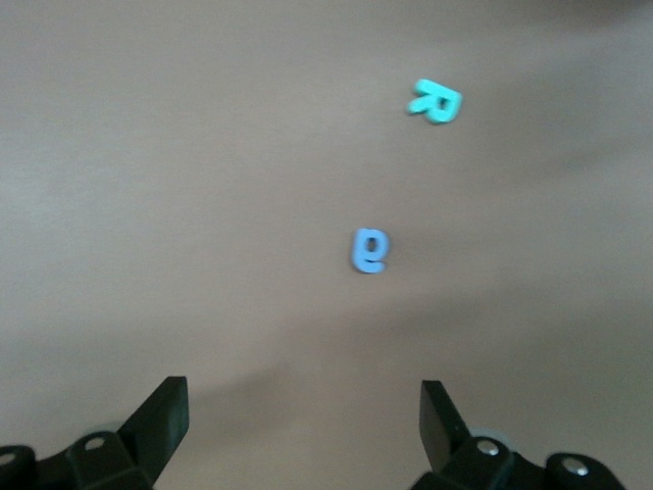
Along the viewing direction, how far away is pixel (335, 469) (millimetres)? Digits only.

319

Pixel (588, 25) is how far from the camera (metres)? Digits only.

0.315

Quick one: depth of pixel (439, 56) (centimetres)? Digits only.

30.0

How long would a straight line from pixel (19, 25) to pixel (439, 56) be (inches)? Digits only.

11.4

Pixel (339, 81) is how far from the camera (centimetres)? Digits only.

29.1

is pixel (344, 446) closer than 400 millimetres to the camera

yes

